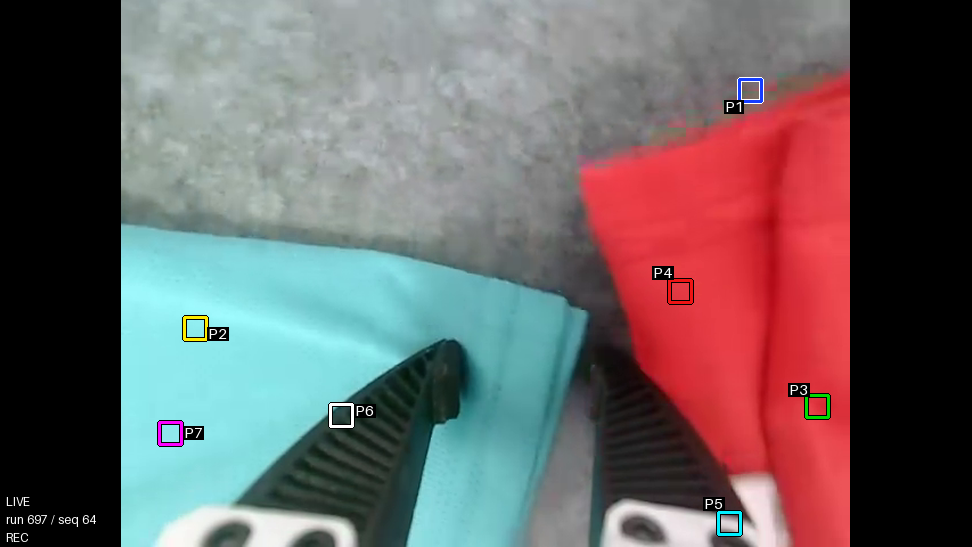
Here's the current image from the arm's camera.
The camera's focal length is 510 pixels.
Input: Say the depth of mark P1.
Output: Around 11.5 cm
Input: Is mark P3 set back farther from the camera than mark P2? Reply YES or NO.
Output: NO
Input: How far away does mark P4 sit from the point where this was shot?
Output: Around 10.1 cm
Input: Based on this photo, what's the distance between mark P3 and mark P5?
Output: Around 3.8 cm
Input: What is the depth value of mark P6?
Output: Around 9.8 cm
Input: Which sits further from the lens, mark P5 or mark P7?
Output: Mark P7
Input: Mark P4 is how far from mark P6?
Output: Around 7.0 cm
